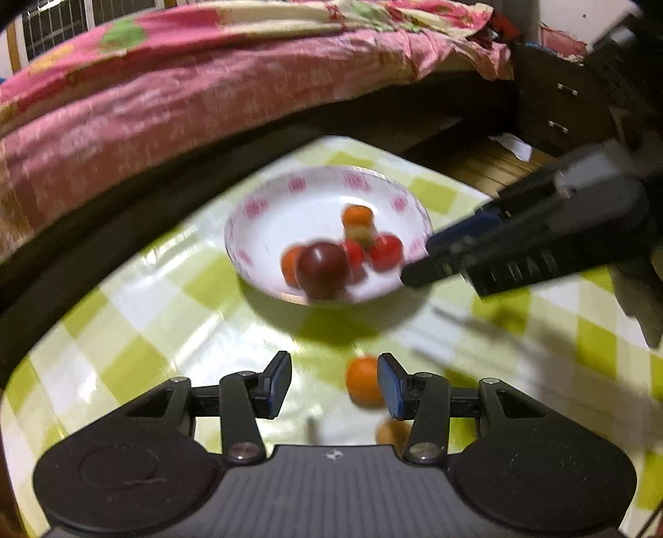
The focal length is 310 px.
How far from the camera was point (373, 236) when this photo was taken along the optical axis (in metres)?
0.25

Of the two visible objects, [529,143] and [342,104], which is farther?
[529,143]

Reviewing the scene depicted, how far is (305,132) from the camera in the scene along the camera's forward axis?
386 mm

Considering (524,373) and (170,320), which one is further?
(170,320)

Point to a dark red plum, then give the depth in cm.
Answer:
(321,265), 20.0 cm

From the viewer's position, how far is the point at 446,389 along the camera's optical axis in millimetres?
90

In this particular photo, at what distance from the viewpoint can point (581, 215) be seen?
8.0cm

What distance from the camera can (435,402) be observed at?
82 millimetres

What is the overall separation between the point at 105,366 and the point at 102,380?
0.01 metres

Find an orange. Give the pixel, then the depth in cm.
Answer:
(360, 380), 18.4 cm

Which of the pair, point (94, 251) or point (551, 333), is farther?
point (94, 251)

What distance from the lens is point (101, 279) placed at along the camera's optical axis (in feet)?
0.84

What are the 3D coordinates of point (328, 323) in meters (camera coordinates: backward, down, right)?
(-0.236, 0.028, -0.003)

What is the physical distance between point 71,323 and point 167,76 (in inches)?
10.72

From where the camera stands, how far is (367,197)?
309mm

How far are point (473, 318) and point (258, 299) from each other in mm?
178

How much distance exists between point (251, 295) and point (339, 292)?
84 millimetres

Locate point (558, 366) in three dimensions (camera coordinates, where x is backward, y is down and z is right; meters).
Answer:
(-0.199, 0.065, 0.185)

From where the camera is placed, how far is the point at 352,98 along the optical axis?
1.373ft
